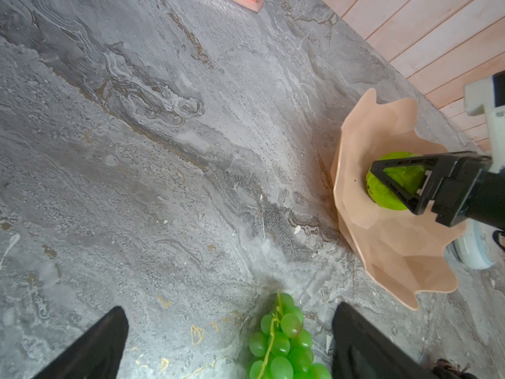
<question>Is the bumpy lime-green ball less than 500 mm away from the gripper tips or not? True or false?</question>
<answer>True</answer>
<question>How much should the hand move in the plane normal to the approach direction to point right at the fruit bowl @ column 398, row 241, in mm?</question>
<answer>241 right, then 106 down</answer>
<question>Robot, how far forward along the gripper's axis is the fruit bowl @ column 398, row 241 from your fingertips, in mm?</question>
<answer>180</answer>
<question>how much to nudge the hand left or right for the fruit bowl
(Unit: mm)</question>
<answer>241 right</answer>
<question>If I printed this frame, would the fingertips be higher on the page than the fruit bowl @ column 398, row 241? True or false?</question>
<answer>False</answer>
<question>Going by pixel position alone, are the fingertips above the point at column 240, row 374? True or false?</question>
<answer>True</answer>
